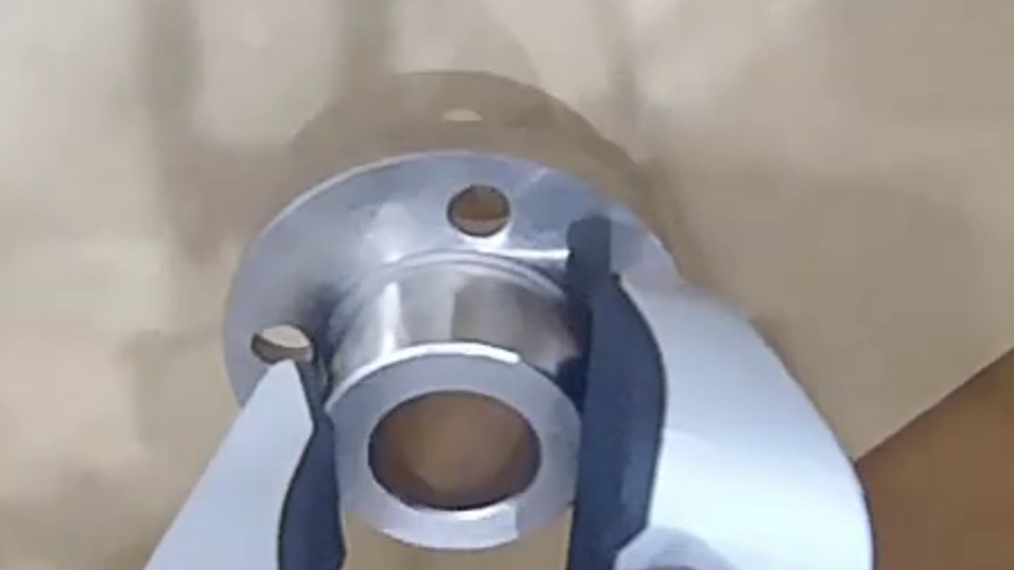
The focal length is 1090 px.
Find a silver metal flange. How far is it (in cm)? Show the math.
Location: (421, 273)
Edge pixels: (244, 257), (565, 386)
Size in the image = √((565 − 244)² + (386 − 257)²) = 346 px
Real size ≈ 4.2 cm
Distance from the camera = focal length × real size / size in the image = 1090 × 4.2 / 346 = 13.2 cm
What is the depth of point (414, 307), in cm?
12.7
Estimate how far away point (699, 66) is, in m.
0.143
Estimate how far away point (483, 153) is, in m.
0.125
